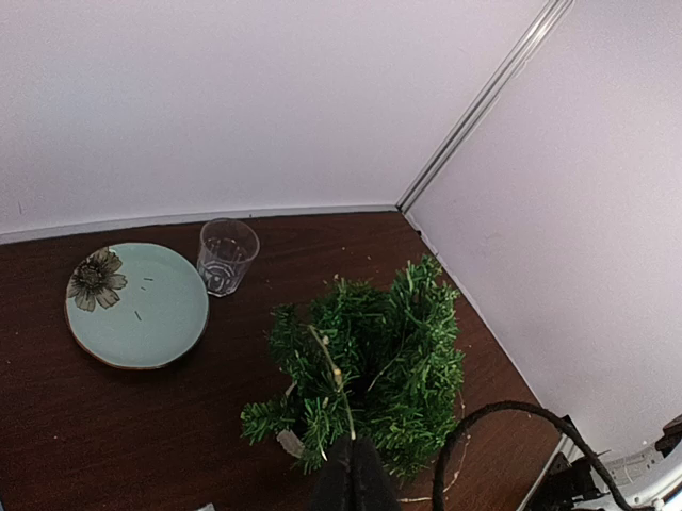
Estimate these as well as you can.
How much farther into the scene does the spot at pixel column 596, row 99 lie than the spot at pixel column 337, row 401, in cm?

Approx. 32.3 centimetres.

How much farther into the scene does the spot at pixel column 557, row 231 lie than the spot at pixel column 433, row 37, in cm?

Approx. 14.0 centimetres.

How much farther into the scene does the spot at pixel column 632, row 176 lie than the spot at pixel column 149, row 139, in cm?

Approx. 11.8 centimetres.

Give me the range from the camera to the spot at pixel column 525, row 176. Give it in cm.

Approx. 73.4 centimetres.

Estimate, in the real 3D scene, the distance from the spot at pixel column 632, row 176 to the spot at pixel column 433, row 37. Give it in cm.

Approx. 48.0 centimetres.

